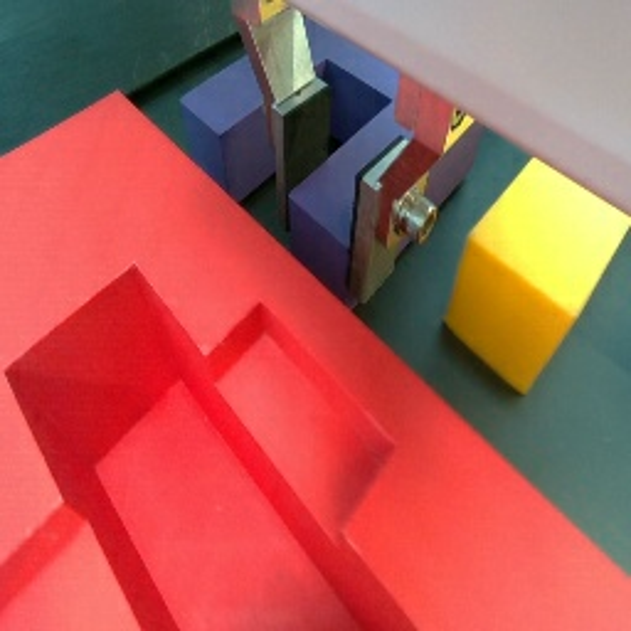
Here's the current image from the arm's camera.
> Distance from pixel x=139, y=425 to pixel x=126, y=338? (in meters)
0.031 m
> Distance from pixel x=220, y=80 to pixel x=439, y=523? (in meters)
0.177 m
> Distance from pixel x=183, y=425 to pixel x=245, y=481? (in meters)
0.027 m
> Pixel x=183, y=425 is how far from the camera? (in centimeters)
13.1 cm
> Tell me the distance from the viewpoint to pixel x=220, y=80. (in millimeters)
187 mm
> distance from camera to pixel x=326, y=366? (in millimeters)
86 mm
